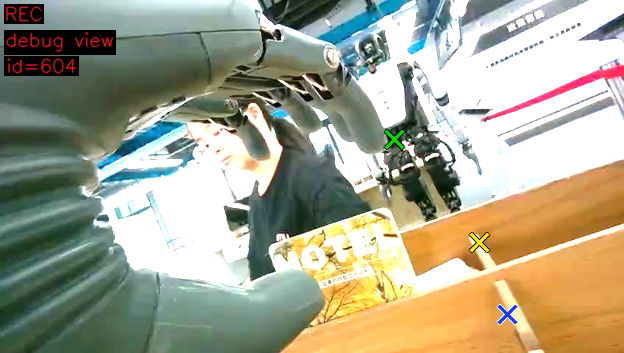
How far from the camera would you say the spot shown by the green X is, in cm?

199.5 cm

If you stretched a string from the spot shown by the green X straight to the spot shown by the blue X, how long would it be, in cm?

195.4 cm

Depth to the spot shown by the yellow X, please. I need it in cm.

13.0 cm

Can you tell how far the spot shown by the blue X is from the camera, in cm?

11.0 cm

